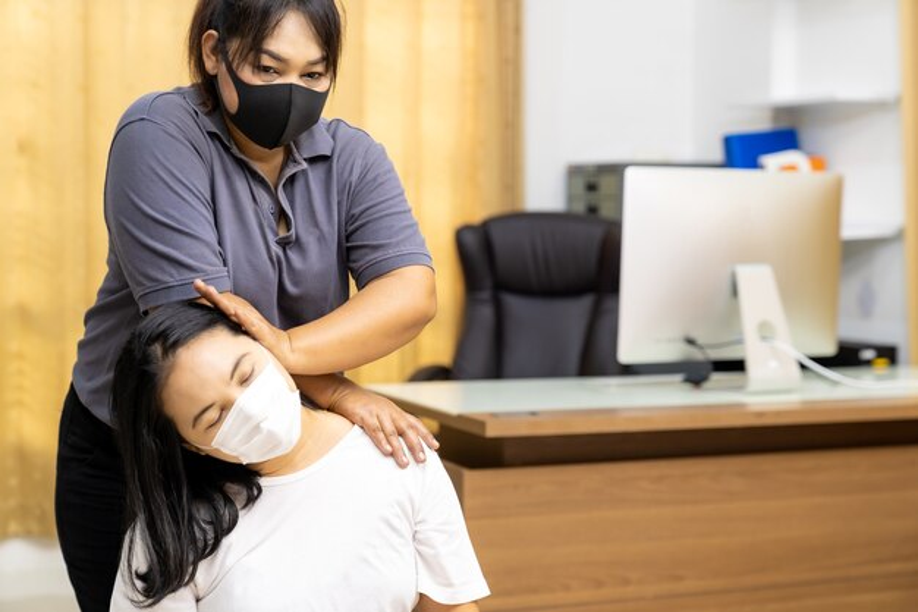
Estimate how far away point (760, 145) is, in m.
4.441
